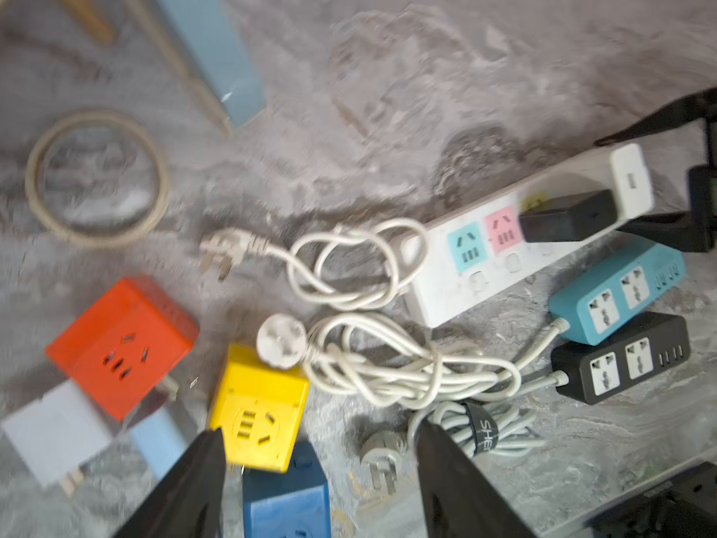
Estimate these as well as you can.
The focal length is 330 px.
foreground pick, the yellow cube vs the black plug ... yellow cube
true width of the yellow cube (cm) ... 6
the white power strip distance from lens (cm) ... 30
